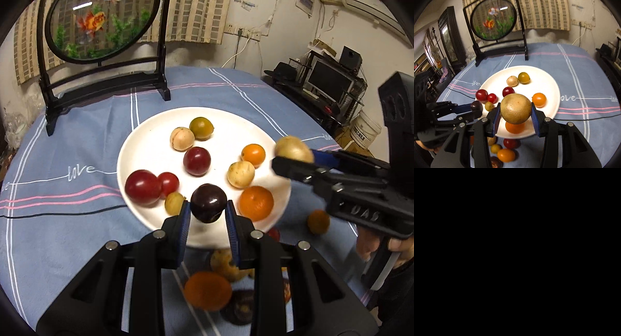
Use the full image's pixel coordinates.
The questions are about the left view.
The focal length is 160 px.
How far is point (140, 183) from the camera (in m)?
0.155
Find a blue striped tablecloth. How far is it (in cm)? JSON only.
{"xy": [77, 145], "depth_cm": 22.9}
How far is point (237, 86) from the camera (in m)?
0.467
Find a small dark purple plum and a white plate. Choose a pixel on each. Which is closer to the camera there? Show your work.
Small dark purple plum: at (208, 203), depth ≈ 10.7 cm
White plate: at (145, 145), depth ≈ 24.2 cm
Compare the depths: 10.7 < 24.2
Closer to the camera: small dark purple plum
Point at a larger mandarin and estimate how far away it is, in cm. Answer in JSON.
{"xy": [256, 203], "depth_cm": 17.3}
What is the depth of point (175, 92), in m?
0.408
